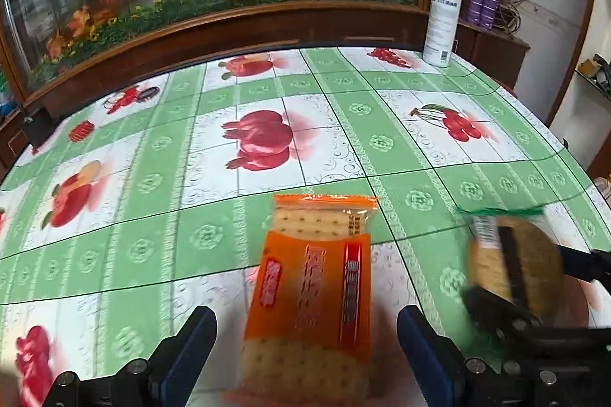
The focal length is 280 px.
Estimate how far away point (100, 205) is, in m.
0.20
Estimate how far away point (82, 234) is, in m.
0.18
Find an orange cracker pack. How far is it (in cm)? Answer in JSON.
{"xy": [305, 344], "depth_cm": 11.7}
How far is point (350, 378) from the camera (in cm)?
10.9
